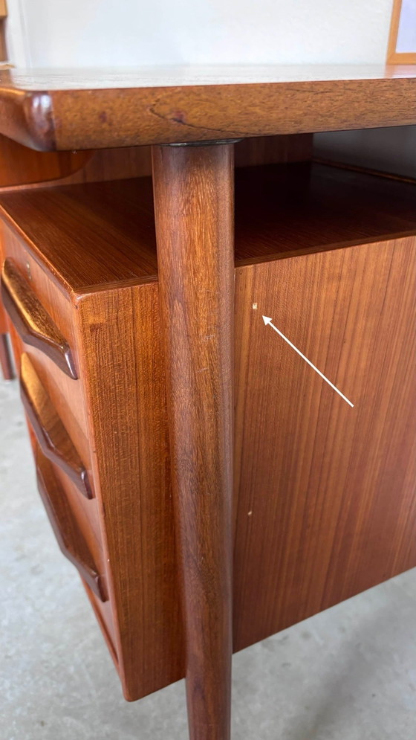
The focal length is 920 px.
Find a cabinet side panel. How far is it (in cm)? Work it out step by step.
Pixel: (134, 480)
Opposite edges: (116, 289), (151, 691)
Size in the image = √((151 − 116)² + (691 − 289)²) = 404 px
Physical size ≈ 38.0 cm
Depth = focal length × physical size ÷ size in the image = 920 × 38.0 ÷ 404 = 86.5 cm
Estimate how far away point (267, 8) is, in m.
1.17
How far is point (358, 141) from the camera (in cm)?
124.4
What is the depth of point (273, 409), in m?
0.92
